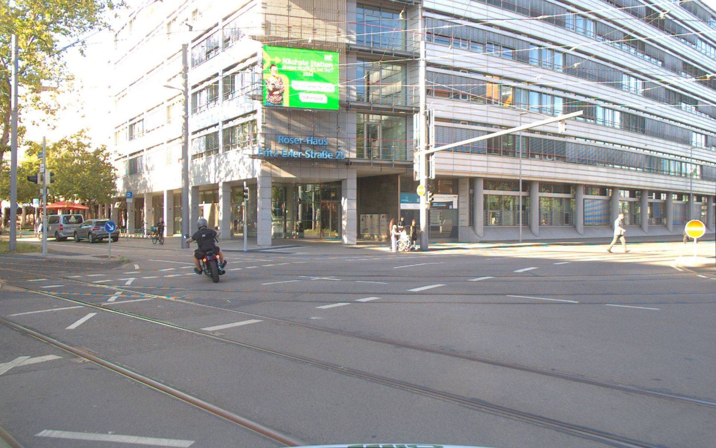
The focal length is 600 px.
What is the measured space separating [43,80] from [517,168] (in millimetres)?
29740

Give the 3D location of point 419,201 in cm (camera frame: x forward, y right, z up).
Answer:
(4065, 376, 123)

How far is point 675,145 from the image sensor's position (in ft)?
197

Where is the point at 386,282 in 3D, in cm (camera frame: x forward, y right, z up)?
(1419, 54, -139)

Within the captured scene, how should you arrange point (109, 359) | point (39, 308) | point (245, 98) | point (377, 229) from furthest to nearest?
point (377, 229)
point (245, 98)
point (39, 308)
point (109, 359)

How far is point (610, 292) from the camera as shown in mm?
11340

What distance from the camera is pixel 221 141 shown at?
40.4 metres

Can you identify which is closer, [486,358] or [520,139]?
[486,358]

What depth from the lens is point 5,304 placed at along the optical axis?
1049cm

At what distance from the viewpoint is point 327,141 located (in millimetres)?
36638

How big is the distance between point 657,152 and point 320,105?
3776 centimetres

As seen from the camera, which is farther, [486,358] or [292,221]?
[292,221]

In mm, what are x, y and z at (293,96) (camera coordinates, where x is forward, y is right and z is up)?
(34657, -4041, 6797)

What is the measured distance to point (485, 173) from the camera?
41.0 meters

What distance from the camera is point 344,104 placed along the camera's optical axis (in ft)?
121

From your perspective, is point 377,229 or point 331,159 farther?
point 377,229

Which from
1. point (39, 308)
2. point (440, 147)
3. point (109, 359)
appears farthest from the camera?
point (440, 147)

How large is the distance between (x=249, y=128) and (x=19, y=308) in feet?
91.9

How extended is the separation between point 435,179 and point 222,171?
14426 millimetres

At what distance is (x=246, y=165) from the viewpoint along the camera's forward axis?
37202mm

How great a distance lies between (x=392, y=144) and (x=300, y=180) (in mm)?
6663

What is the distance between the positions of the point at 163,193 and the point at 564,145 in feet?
116

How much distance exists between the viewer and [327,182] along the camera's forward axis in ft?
138
